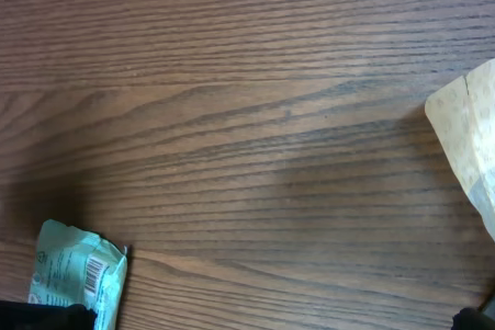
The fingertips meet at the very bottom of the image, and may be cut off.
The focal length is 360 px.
fingertips to the pale green soft-plastic wipes pack: 225mm
